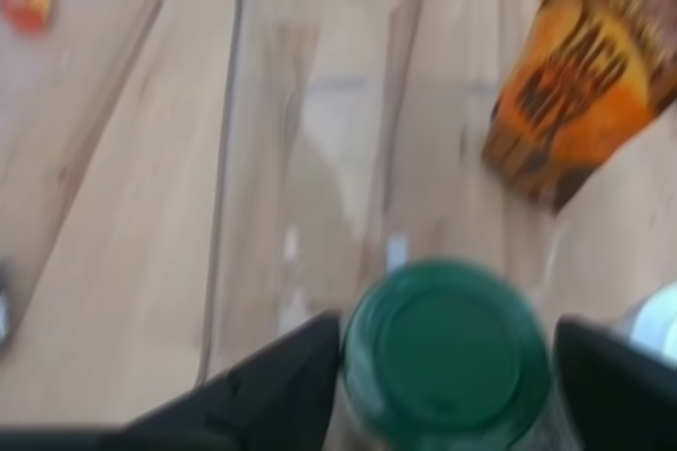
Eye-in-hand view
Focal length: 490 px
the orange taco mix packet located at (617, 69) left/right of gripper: Right.
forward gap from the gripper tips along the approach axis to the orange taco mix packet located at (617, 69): 0.105 m.
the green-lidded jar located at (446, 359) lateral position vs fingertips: 0.004 m left.
